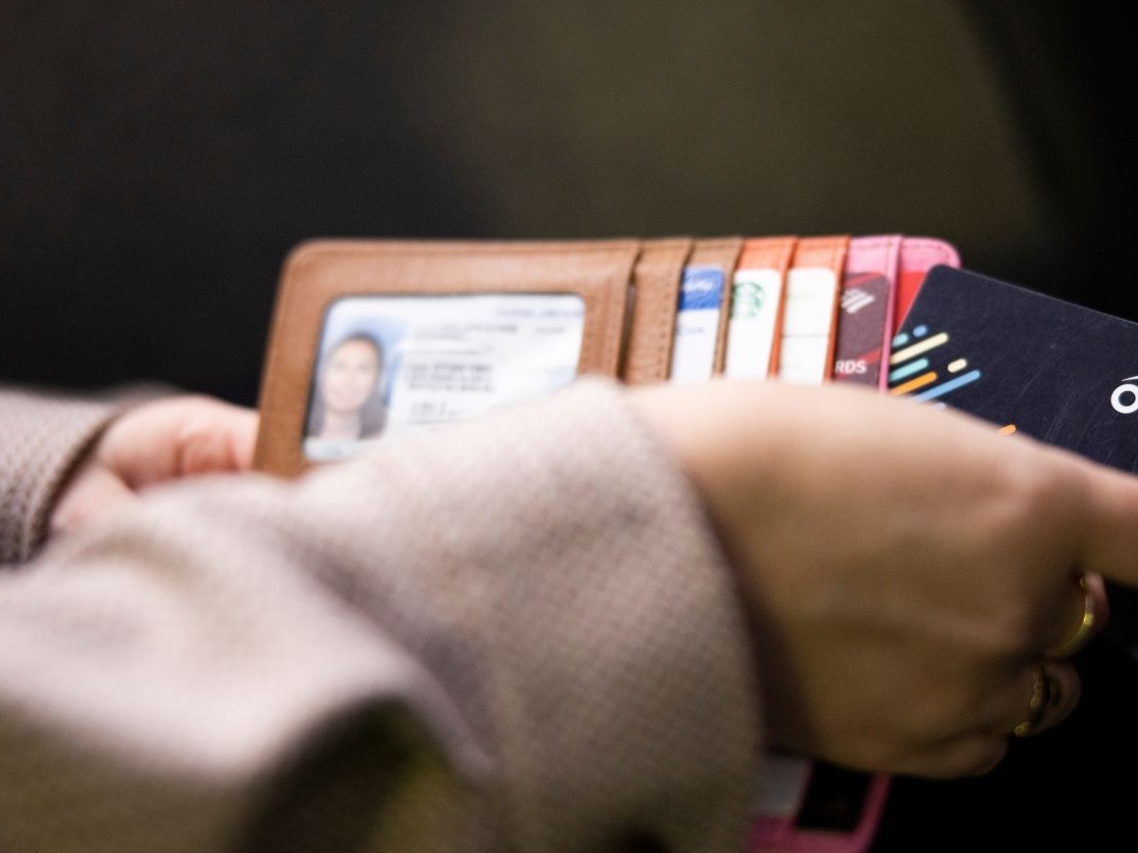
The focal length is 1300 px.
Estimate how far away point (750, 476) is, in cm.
19.2
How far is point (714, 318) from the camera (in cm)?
32.4
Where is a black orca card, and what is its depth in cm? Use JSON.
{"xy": [1079, 379], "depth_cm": 27.6}
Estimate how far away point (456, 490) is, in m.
0.179
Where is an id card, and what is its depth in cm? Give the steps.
Location: (435, 363)
Edges: (313, 396), (582, 323)
Span in the image = √((582 − 313)² + (396 − 323)²) = 279 px
Actual span ≈ 7.3 cm
Distance = focal length × actual span ÷ span in the image = 1300 × 7.3 ÷ 279 = 34.0 cm
